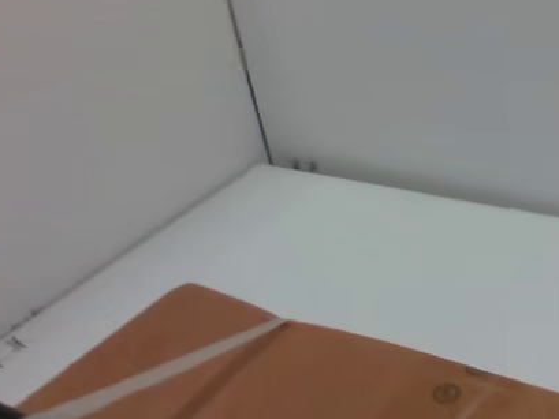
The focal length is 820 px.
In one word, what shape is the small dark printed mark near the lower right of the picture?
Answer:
Round
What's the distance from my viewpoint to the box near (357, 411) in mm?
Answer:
497 mm
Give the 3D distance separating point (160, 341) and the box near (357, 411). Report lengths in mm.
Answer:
178 mm
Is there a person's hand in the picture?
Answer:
No, there is no hand in the picture.
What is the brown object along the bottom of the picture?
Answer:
A cardboard box
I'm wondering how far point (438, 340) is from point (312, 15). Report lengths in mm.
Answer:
341 mm
